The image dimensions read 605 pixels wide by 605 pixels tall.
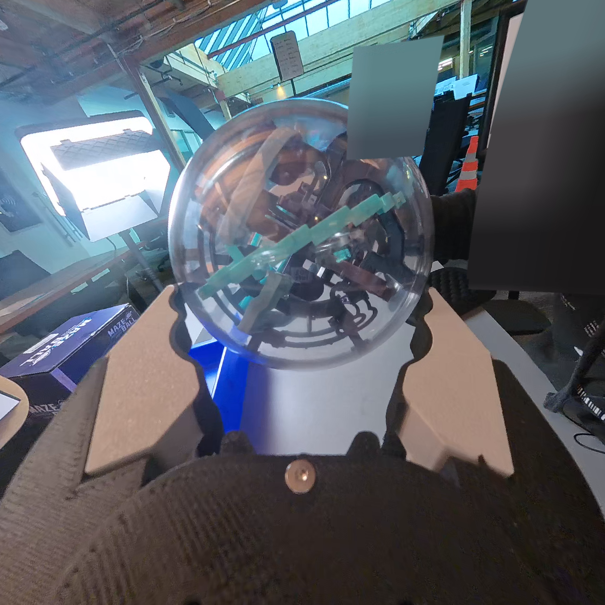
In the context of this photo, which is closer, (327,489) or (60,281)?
(327,489)

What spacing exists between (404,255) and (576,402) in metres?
0.314

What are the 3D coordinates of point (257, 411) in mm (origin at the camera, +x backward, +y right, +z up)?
(-401, -71, -173)

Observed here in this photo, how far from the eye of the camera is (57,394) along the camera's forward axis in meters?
0.392

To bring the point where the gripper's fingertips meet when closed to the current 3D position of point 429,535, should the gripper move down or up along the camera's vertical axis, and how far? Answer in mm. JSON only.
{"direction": "down", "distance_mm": 54}

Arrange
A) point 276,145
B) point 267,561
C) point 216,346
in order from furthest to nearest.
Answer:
point 216,346 > point 276,145 > point 267,561

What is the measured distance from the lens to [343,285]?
117mm

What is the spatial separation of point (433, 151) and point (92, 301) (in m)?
2.412

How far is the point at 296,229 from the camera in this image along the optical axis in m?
0.109

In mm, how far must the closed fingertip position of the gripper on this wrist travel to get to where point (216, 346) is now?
419

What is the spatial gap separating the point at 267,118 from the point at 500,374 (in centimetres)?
12.8

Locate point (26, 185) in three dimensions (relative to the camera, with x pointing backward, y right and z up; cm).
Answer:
(-394.1, -428.3, 181.8)

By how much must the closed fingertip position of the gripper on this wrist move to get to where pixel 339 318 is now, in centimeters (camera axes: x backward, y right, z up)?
(3.2, 1.7, -2.2)

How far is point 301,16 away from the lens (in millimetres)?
4726

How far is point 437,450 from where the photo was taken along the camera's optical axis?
0.060m

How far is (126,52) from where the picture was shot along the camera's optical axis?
409.6 cm

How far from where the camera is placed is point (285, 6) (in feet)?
15.551

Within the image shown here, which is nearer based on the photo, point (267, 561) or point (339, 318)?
point (267, 561)

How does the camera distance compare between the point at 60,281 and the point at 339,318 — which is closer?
the point at 339,318

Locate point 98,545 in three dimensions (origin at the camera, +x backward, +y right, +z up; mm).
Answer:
(-41, -33, -40)

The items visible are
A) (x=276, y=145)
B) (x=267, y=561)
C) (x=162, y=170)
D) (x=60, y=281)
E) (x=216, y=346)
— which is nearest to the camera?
(x=267, y=561)

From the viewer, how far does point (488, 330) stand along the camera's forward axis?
0.396 meters

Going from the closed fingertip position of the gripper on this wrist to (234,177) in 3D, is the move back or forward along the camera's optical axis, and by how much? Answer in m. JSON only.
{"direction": "back", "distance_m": 0.044}

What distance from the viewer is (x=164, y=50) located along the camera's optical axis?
4141 mm

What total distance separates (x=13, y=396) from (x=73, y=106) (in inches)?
270.95

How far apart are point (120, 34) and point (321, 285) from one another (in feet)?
20.871

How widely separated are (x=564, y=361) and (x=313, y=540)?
393 millimetres
